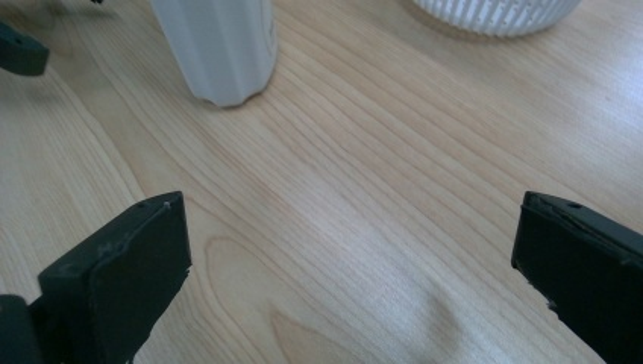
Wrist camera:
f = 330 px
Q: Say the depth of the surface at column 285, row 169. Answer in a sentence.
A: In camera coordinates, the surface at column 285, row 169 has a depth of 6.3 inches.
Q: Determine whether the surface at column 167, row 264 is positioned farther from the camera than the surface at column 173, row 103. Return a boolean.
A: false
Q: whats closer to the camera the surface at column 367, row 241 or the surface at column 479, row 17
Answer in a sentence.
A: In this photo, of the surface at column 367, row 241 and the surface at column 479, row 17, the one closer to the camera is the surface at column 367, row 241.
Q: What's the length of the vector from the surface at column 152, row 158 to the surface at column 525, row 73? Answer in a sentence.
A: The actual distance between the surface at column 152, row 158 and the surface at column 525, row 73 is close to 8.4 inches.
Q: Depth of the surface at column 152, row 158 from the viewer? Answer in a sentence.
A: The distance from the camera to the surface at column 152, row 158 is 6.6 inches.
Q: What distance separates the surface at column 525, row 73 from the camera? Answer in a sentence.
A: The camera sees the surface at column 525, row 73 at a depth of 7.5 inches.
